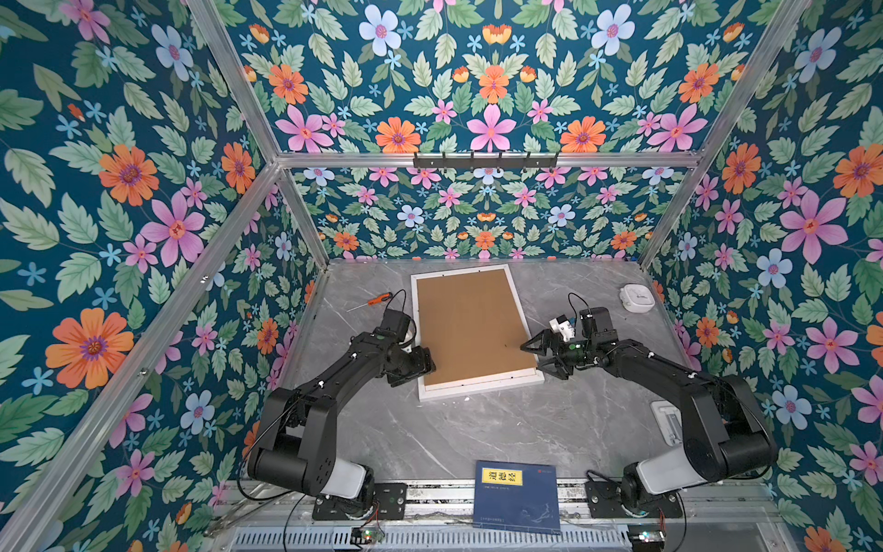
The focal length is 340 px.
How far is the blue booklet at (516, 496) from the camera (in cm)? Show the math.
Actual span ≈ 18.9 cm
Edge pixels: (473, 494), (559, 499)
Span in the image = √((559 − 473)² + (499 − 494)²) = 86 px
Depth = focal length × actual span / span in the image = 340 × 18.9 / 86 = 74.7 cm
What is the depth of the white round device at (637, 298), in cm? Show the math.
Actual span ≈ 11.7 cm
Edge pixels: (619, 298), (655, 298)
Span in the image = 655 − 619 = 36 px
Depth = focal length × actual span / span in the image = 340 × 11.7 / 36 = 110.5 cm
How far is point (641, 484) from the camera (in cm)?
64.7
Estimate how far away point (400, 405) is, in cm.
89.8
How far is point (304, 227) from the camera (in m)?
1.115
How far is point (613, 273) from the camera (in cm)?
118.7
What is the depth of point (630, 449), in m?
0.828
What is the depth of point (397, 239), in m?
1.186
